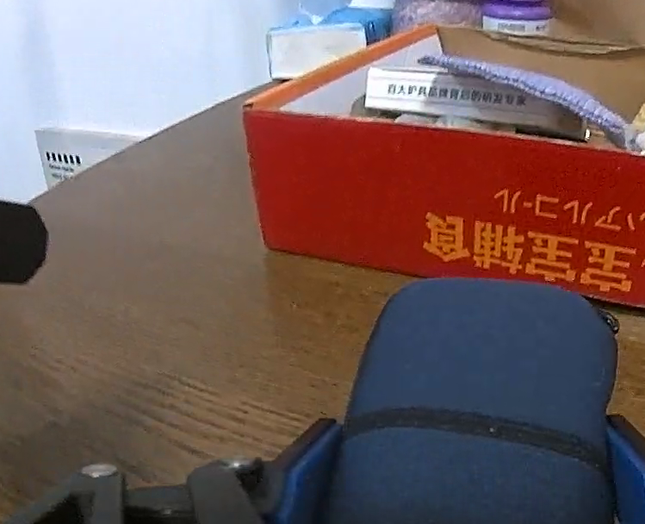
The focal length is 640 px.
the navy fabric-sleeved cup at 482,416 camera range: 11.9 centimetres
camera depth of pixel 164,181: 41.3 centimetres
the navy fabric-sleeved cup at 482,416 → pixel 164,181 length: 33.4 centimetres
